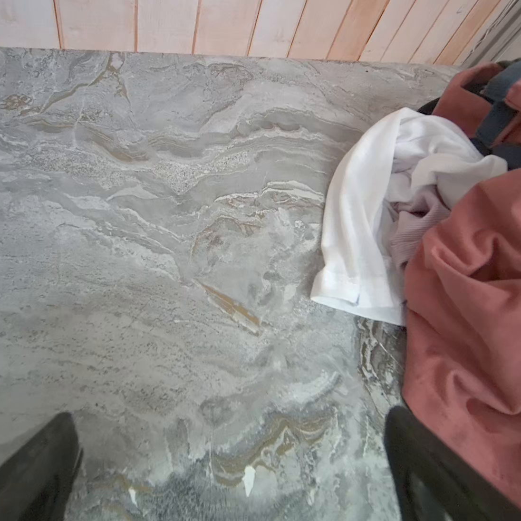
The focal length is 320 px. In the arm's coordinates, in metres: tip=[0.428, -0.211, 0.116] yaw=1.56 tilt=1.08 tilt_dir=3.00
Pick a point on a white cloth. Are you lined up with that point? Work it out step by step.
White cloth: pixel (415, 151)
Going straight down, the gripper lands at: (182, 451)
Gap right in the picture ≈ 0.178 m
Gap up in the picture ≈ 0.207 m
Picture right, in the arm's axes = (cos(yaw), sin(yaw)) = (cos(1.56), sin(1.56)) = (0.011, 1.000)
Picture up, in the arm's axes = (-sin(yaw), cos(yaw)) = (-1.000, 0.011)
Move = gap right × picture right + gap up × picture up = 0.178 × (0.011, 1.000) + 0.207 × (-1.000, 0.011) = (-0.205, 0.180) m
Target = tip + move = (0.428, -0.211) + (-0.205, 0.180) = (0.223, -0.031) m
Length of the move = √((-0.205)² + 0.180²) = 0.273 m
Lined up (within 0.02 m)? 0.273 ≥ 0.02, so no
